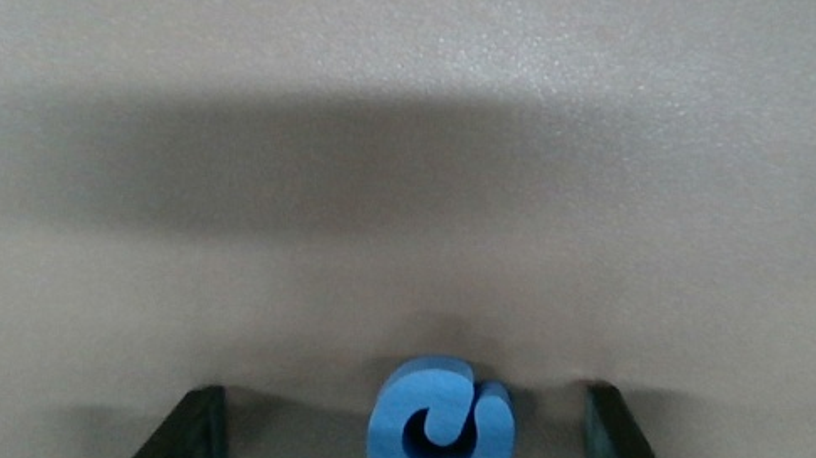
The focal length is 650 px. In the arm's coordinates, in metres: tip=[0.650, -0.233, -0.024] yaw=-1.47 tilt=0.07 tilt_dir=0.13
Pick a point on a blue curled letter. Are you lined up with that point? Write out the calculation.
Blue curled letter: at (441, 430)
Spot straight below the gripper: (404, 399)
Error right in the image ≈ 0.009 m
Error up in the image ≈ 0.004 m
Image right, in the arm's axes = (cos(yaw), sin(yaw)) = (cos(-1.47), sin(-1.47)) = (0.101, -0.995)
Image up, in the arm's axes = (-sin(yaw), cos(yaw)) = (0.995, 0.101)
Move = error right · image right + error up · image up = 0.009 · (0.101, -0.995) + 0.004 · (0.995, 0.101) = (0.005, -0.009) m
Target = tip + move = (0.650, -0.233) + (0.005, -0.009) = (0.655, -0.242) m
Distance to move = √(0.005² + (-0.009)²) = 0.010 m
Lined up (within 0.02 m)? 0.010 < 0.02, so yes
